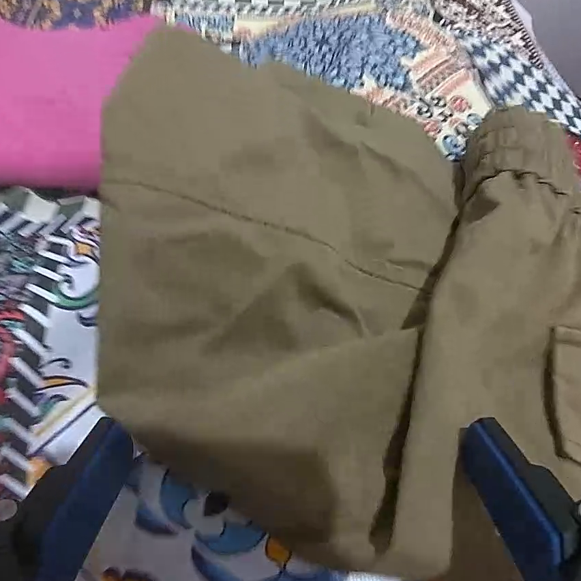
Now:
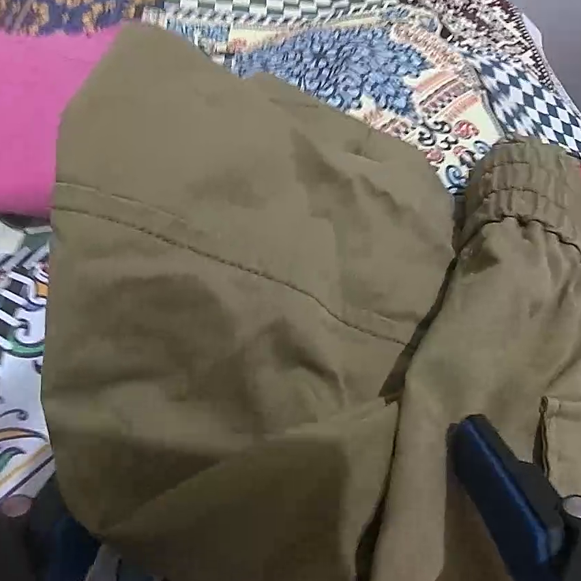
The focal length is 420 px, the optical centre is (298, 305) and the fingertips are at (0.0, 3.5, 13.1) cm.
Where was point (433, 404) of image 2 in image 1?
[448, 343]
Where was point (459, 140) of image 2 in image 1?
[454, 113]
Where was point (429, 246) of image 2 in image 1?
[433, 201]
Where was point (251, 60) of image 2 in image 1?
[258, 47]
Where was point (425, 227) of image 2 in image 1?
[428, 187]
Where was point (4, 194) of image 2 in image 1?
[39, 168]
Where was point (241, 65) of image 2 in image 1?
[248, 52]
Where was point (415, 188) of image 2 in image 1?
[416, 155]
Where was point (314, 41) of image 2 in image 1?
[316, 29]
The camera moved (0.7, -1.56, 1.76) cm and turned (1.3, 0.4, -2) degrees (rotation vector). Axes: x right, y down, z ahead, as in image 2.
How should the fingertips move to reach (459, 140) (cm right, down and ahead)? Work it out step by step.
In image 1: (454, 113)
Lens distortion: too large to triangulate
Estimated depth ≈ 19.6 cm
Right of the camera ≈ 8.4 cm
Down from the camera ≈ -8.6 cm
From the fingertips = (right, down, depth) − fingertips = (8.4, -8.6, 19.6) − (0.0, 3.5, 13.1) = (8.4, -12.1, 6.5) cm
Would closing now pinch that exact spot? no
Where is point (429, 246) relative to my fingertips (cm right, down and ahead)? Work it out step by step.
In image 1: (433, 201)
Lens distortion: too large to triangulate
Estimated depth ≈ 13.8 cm
Right of the camera ≈ 4.5 cm
Down from the camera ≈ -2.0 cm
From the fingertips = (right, down, depth) − fingertips = (4.5, -2.0, 13.8) − (0.0, 3.5, 13.1) = (4.5, -5.5, 0.7) cm
Would closing now pinch that exact spot? no
